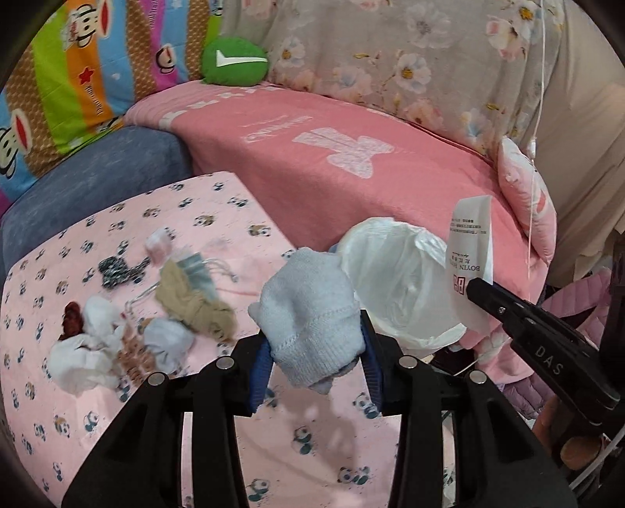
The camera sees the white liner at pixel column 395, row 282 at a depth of 20 inches.
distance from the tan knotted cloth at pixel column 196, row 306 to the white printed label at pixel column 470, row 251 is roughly 10 inches
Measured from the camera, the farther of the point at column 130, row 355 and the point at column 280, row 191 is the point at column 280, row 191.
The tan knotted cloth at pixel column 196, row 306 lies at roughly 9 inches from the camera.
